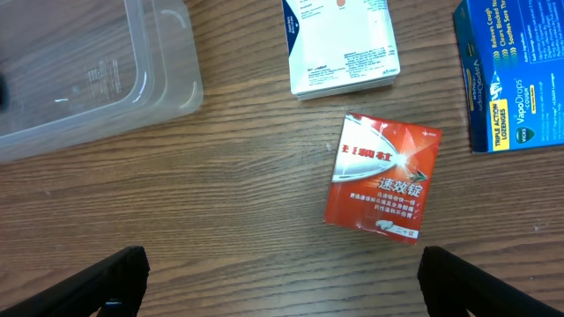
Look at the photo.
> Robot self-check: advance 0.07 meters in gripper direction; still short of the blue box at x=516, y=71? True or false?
true
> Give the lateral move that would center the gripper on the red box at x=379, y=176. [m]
right 0.073 meters
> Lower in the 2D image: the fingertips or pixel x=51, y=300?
pixel x=51, y=300
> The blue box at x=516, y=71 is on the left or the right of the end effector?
right
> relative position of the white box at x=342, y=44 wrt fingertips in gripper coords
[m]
right 0.045 meters; up 0.060 meters; forward 0.153 meters
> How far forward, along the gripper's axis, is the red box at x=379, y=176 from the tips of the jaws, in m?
roughly 0.114 meters
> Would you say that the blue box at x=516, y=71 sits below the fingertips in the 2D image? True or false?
false
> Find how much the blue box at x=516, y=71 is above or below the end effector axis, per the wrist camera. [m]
up 0.045 meters
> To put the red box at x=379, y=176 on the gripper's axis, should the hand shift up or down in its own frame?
down
